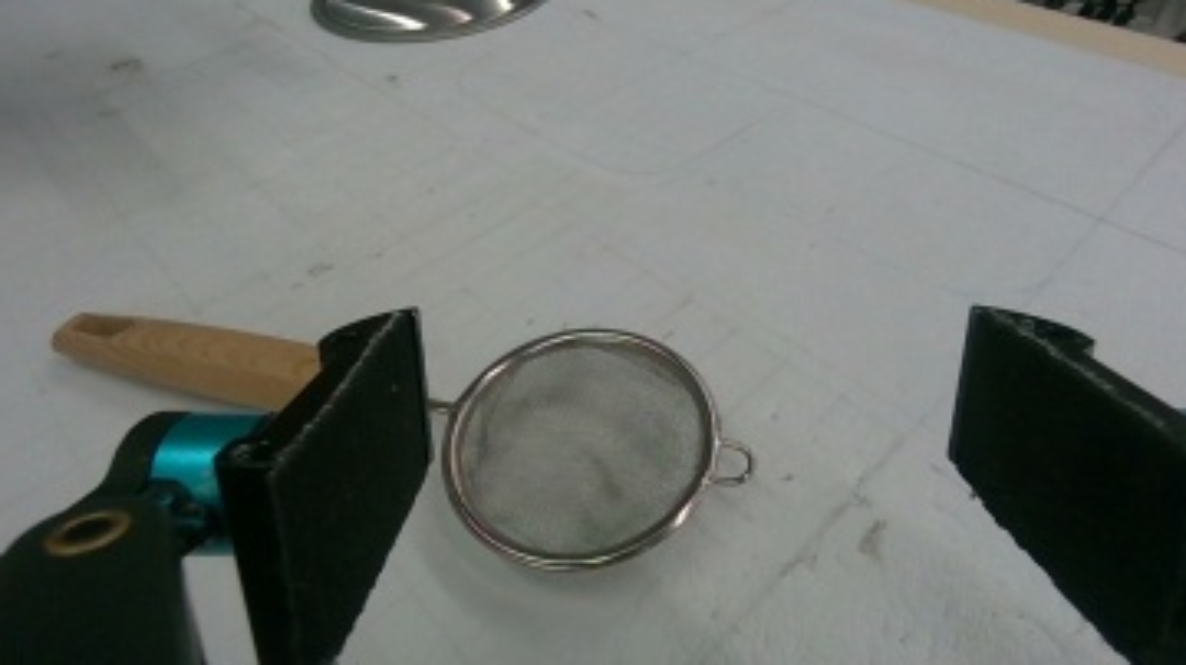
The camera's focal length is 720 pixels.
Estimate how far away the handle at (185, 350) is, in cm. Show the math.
Actual span ≈ 1.9 cm
Edge pixels: (178, 389), (191, 325)
Span in pixels = √((191 - 178)² + (389 - 325)²) = 65 px
Depth = focal length · actual span / span in pixels = 720 · 1.9 / 65 = 21.0 cm
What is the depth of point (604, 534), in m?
0.172
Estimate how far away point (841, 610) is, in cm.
15.6
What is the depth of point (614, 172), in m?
0.285
